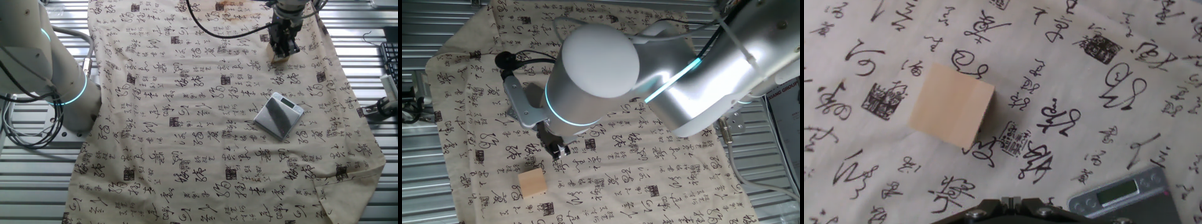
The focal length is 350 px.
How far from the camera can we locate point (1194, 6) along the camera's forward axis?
369 millimetres

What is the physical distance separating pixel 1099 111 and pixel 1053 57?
0.074m

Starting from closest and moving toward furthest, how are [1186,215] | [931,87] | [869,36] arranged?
1. [931,87]
2. [1186,215]
3. [869,36]

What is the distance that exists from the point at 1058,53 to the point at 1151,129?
0.410 ft

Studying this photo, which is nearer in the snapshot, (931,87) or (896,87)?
(931,87)

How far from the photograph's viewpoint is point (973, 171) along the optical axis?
368 millimetres

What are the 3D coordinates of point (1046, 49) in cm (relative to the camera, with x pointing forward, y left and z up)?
(37.4, -4.6, 6.7)

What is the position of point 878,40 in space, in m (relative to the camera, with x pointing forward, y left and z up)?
(0.383, 0.132, 0.076)

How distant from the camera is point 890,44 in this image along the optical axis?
15.04 inches

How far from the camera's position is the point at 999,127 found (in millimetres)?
370

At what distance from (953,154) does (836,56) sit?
0.535 feet

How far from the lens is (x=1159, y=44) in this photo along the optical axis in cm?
36.9

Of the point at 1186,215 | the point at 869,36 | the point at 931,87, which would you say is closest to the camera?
the point at 931,87

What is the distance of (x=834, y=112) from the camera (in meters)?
0.378

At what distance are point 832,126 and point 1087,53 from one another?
0.907 feet

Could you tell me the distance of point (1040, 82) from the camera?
37.1 centimetres

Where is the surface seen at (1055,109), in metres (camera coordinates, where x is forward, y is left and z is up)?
(0.368, -0.055, 0.002)

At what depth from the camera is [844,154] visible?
1.228ft

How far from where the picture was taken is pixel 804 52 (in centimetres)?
38.7

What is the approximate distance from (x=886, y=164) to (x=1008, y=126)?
0.430 feet

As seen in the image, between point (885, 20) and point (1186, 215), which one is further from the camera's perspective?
point (885, 20)

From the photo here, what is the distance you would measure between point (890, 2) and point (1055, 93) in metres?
0.203
